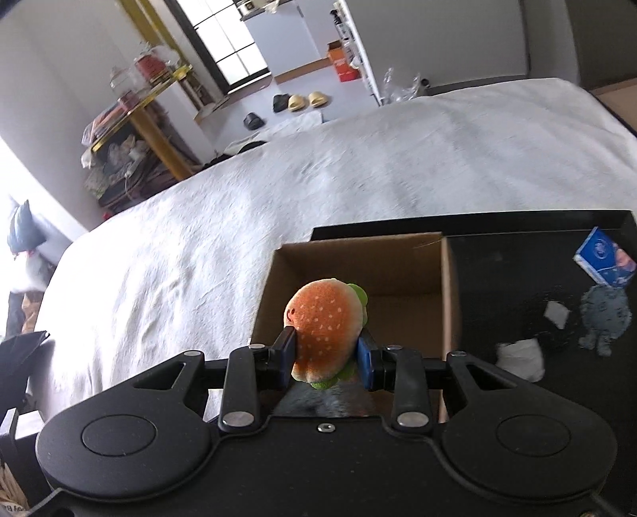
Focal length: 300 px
- Which side of the black tray at <514, 259> would you tap to send it away from the middle of the picture, left or right?
- left
- If the photo were flipped horizontally, which side would the black tray at <514, 259> be on, left or right?
- left
